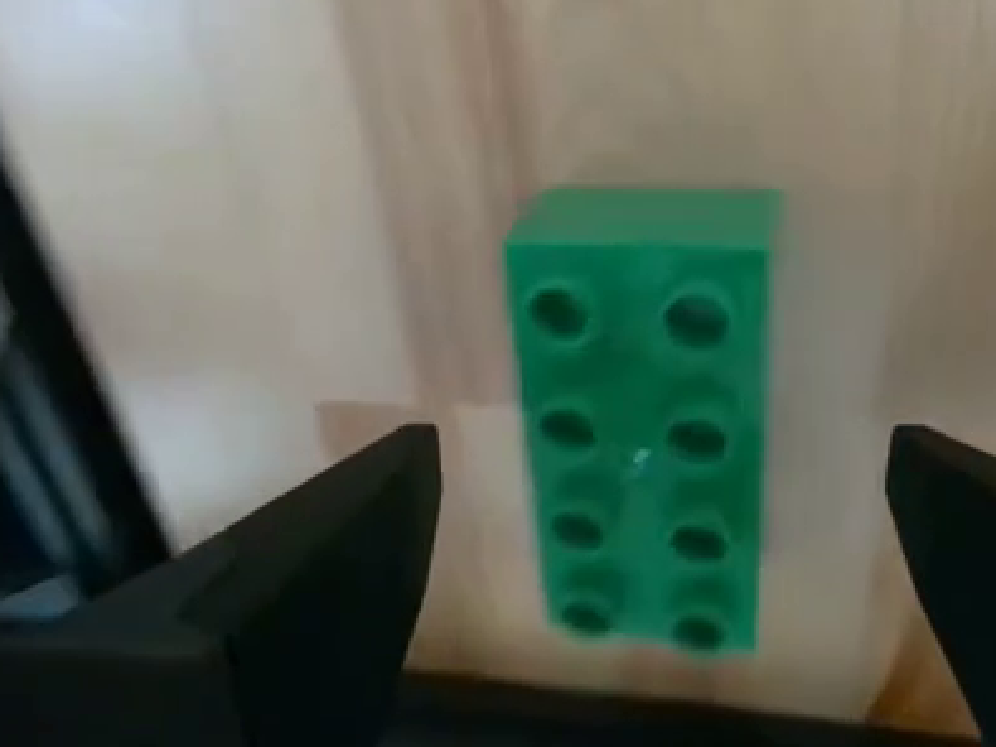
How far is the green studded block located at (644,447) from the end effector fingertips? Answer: The distance separating the green studded block located at (644,447) from the fingertips is 0.4in.
